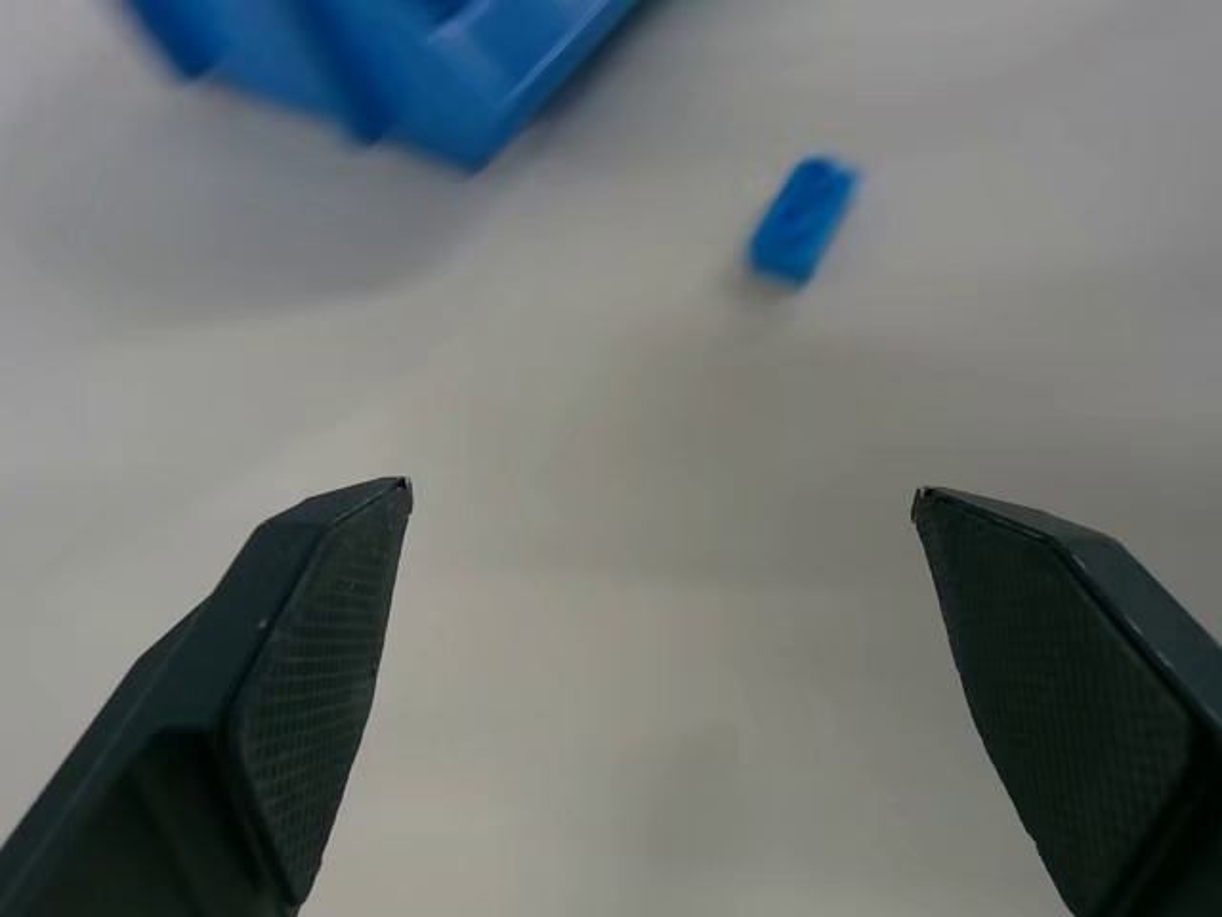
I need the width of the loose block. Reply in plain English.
Looks like 1.8 centimeters.
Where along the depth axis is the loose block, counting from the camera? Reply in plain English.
About 18.4 centimeters from the camera.
